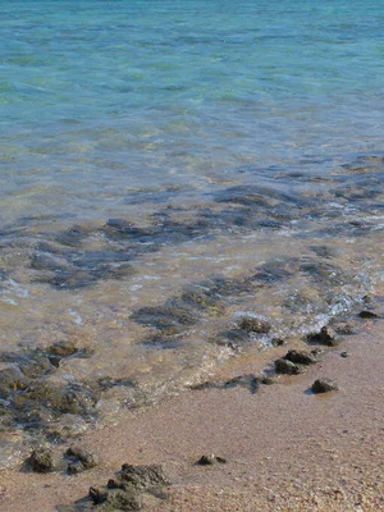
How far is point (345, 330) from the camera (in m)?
5.809
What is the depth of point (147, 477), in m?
4.043
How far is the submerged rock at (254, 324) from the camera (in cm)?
583.6
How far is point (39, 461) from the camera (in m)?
4.246
